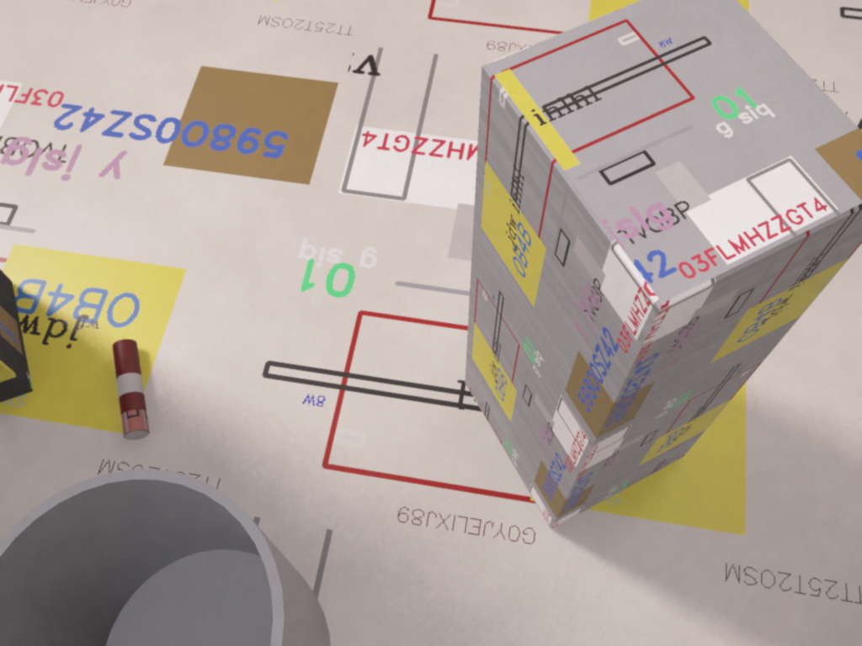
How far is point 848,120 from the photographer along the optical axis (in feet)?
0.607

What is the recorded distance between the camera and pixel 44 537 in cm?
24.9

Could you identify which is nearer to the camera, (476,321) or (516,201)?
(516,201)

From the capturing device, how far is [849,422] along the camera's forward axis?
357mm

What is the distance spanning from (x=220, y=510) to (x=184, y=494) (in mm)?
12

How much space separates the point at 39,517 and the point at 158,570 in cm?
9.9

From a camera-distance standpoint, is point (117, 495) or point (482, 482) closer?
point (117, 495)

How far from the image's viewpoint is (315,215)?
1.337ft

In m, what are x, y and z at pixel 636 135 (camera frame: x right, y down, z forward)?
(0.045, -0.041, 0.184)

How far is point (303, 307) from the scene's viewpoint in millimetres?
385

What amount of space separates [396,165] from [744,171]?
259 mm

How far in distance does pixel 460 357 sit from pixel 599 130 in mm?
198

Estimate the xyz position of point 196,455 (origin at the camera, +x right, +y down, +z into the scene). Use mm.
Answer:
(-99, 56, 355)

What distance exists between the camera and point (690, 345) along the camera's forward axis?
201 millimetres

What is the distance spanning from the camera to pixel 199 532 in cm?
30.5

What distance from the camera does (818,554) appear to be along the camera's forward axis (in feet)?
1.091

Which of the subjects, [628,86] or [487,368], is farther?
[487,368]

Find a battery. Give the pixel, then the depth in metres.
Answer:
(130,389), 0.357 metres
